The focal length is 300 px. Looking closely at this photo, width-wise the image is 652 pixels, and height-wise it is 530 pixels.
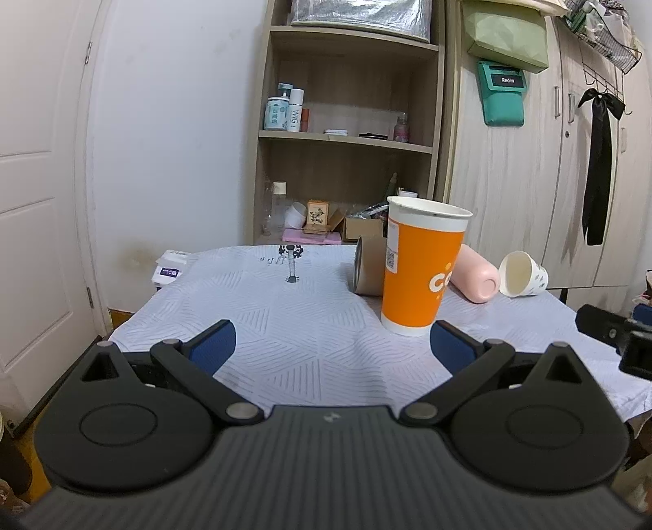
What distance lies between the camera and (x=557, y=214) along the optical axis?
0.760 meters

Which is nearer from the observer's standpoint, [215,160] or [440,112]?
[440,112]

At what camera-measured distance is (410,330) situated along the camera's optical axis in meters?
0.306

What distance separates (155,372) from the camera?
0.082 meters

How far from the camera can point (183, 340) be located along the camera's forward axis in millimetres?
252

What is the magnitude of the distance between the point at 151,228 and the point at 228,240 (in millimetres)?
367

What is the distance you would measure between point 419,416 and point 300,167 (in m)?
1.030

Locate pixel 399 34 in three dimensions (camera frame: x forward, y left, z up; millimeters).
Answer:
(655, -187, 586)

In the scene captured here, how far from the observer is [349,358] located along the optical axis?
0.264 m

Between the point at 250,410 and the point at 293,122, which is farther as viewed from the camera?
the point at 293,122

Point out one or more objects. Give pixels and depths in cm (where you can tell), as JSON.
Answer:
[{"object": "tall orange paper cup", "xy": [419, 265], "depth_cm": 28.0}, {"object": "pink cup", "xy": [476, 275], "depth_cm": 38.5}, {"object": "pale patterned cloth", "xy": [306, 326], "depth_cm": 31.1}, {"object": "white door", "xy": [36, 204]}, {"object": "brown cup", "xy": [368, 265], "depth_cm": 36.3}]

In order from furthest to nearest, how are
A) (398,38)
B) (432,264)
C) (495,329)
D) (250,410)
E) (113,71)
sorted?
(113,71) → (398,38) → (495,329) → (432,264) → (250,410)

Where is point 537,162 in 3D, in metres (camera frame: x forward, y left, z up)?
(0.709, -0.606, 0.261)

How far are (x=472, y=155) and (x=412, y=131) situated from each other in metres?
0.295

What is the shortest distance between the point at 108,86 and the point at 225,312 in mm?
1354

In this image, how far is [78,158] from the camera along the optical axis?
36.50 inches

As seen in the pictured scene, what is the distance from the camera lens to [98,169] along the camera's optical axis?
104.7cm

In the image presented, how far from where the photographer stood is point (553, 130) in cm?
67.9
